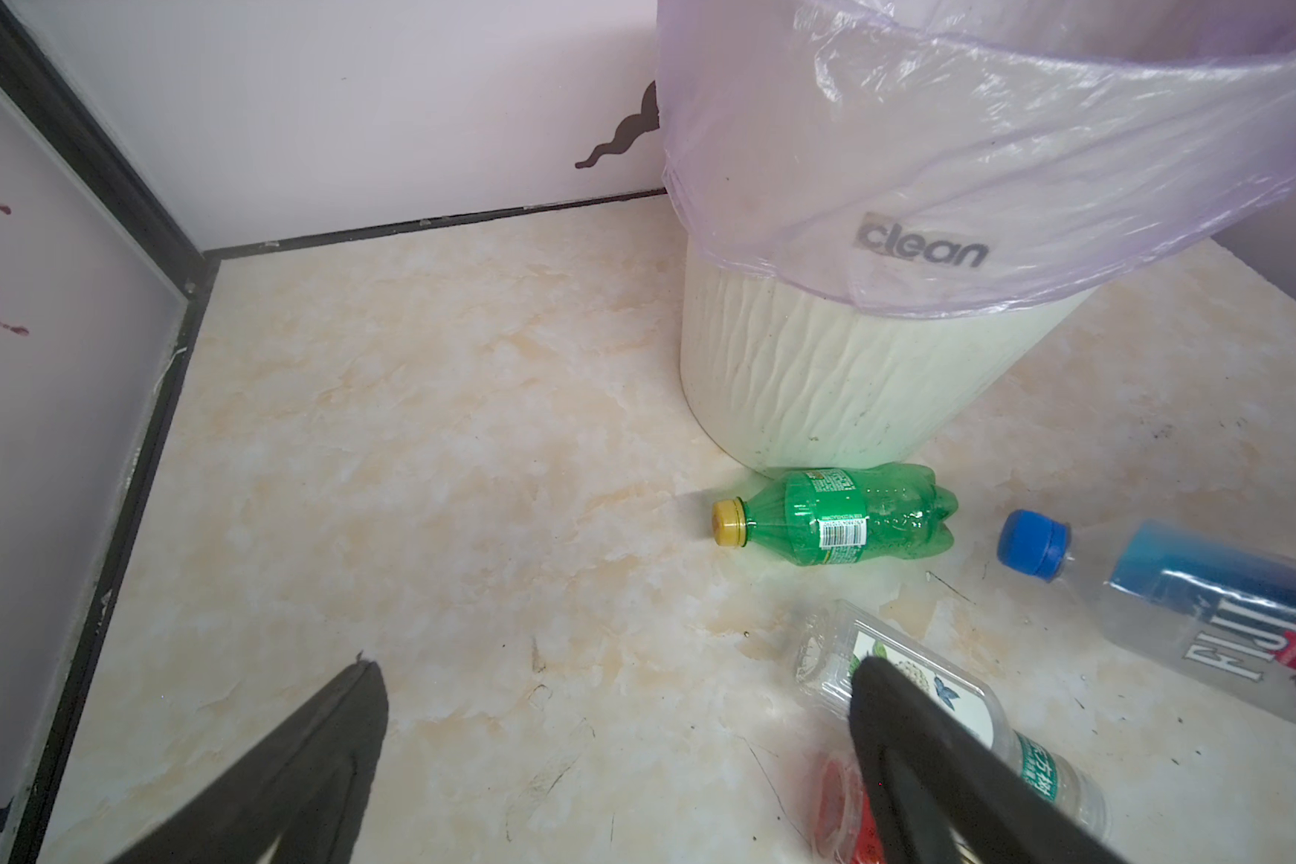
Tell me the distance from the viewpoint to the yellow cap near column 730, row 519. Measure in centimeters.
Roughly 34.1 centimeters.

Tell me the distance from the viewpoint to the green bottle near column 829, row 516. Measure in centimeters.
Roughly 32.6 centimeters.

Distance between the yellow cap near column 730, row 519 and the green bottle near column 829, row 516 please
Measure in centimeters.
Roughly 6.3 centimeters in a straight line.

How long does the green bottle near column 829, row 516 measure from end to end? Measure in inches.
Roughly 6.6 inches.

